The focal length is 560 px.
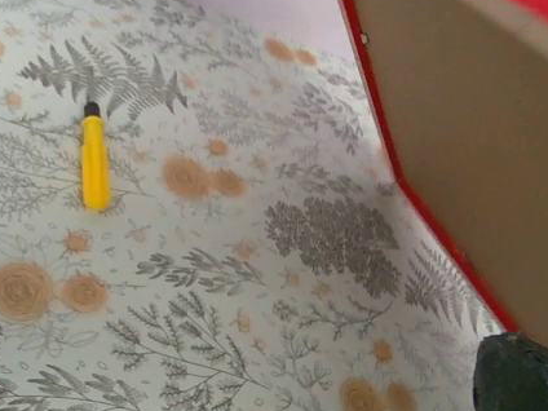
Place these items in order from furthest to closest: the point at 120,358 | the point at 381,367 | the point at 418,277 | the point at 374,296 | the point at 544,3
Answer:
the point at 418,277, the point at 374,296, the point at 381,367, the point at 120,358, the point at 544,3

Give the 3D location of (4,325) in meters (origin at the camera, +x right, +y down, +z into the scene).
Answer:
(-0.161, 0.072, 0.321)

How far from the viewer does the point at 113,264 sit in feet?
1.261

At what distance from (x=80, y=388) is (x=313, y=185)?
298 mm

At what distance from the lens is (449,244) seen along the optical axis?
1.757ft

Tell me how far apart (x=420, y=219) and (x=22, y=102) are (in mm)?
403

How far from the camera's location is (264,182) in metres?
0.516

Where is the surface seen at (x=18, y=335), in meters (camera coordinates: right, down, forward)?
(-0.152, 0.078, 0.322)

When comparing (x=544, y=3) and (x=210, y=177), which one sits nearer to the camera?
(x=544, y=3)

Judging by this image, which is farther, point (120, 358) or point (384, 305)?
point (384, 305)

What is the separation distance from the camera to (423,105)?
1.363ft

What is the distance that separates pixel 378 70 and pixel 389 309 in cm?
20.5

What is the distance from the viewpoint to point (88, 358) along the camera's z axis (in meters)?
0.339

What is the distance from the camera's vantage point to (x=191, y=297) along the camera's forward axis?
1.327 feet

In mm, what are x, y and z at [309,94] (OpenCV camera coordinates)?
(39, -126, 640)

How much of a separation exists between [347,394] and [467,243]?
0.160 meters

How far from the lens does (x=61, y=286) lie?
0.353 m

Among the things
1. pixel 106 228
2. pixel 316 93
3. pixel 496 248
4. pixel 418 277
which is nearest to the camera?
pixel 106 228

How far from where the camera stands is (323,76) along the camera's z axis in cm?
67.9

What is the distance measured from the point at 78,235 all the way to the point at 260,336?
0.495 ft

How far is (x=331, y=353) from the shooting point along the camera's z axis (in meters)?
0.446

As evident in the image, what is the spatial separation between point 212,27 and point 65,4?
0.171 meters

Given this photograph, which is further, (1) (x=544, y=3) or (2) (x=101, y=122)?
(2) (x=101, y=122)
